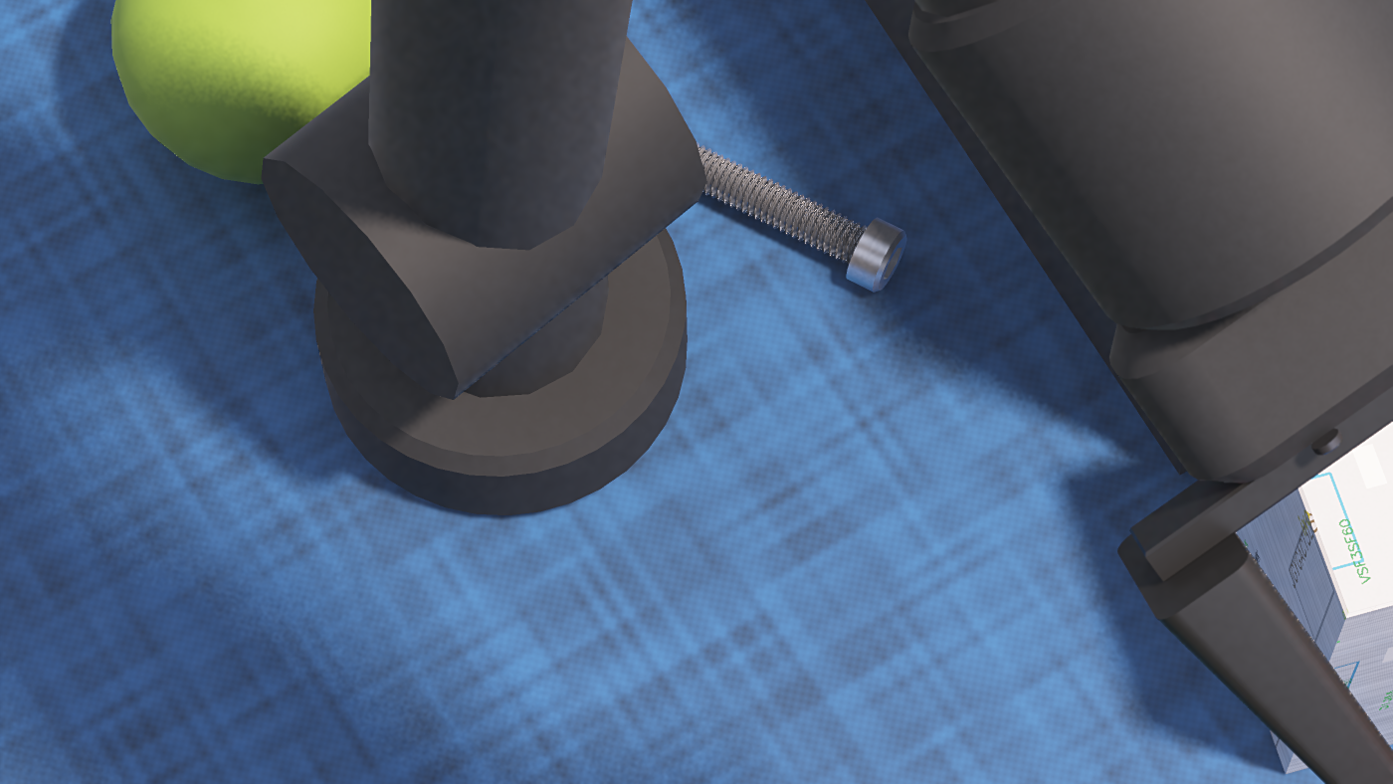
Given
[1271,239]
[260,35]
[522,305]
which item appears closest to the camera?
[1271,239]

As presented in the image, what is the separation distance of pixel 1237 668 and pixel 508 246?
1.209ft

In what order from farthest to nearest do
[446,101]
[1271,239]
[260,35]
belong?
[260,35] → [446,101] → [1271,239]

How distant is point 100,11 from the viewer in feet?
3.76

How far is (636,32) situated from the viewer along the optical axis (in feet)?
3.74

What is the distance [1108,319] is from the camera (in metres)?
1.08

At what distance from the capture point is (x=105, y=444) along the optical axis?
3.583 ft

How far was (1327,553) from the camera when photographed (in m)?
0.95

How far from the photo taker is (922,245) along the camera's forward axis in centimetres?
111.3

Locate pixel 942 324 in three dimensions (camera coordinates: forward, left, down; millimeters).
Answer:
(1104, -67, -18)

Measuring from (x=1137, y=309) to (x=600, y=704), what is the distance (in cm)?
46.3

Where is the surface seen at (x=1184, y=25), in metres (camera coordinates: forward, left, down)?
(0.588, -0.070, -0.053)

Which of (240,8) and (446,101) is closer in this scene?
(446,101)

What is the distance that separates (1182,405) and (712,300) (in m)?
0.49

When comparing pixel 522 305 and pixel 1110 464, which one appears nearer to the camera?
pixel 522 305

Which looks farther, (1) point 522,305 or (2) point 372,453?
(2) point 372,453

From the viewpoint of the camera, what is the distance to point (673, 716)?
3.477ft

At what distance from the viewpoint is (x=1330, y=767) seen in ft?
2.11

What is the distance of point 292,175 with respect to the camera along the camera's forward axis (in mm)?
980

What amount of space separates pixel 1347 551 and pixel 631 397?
20.3cm

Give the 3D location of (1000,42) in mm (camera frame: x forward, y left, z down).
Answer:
(595, -44, -51)

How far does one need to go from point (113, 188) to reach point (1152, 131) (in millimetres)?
575

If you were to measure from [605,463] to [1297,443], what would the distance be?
45.3 cm
